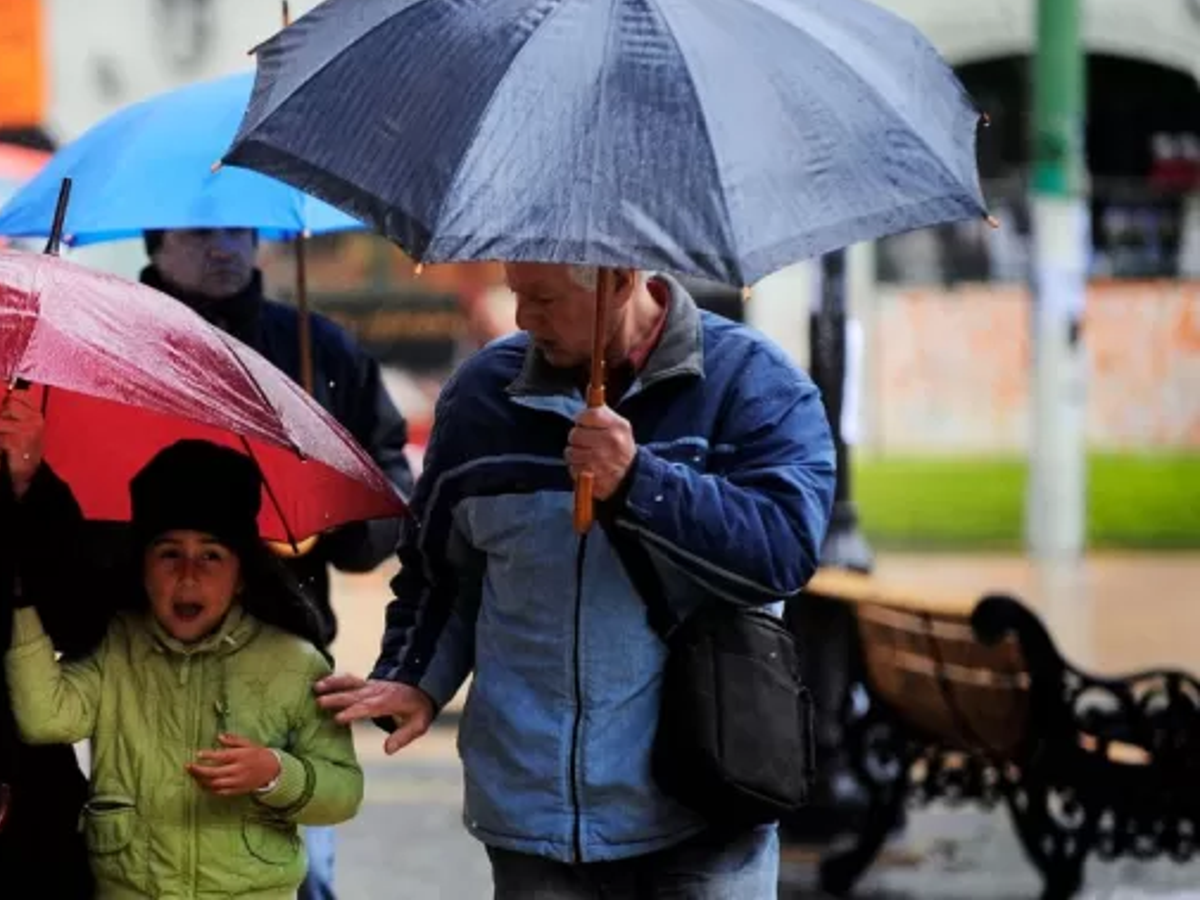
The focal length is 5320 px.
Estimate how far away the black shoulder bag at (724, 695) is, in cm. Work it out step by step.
Edges: (611, 528), (796, 811)
Physical span ≈ 44.9 cm
Span in pixels = √((796 − 611)² + (811 − 528)²) = 338 px
Depth = focal length × physical span ÷ span in pixels = 5320 × 44.9 ÷ 338 = 706.7 cm
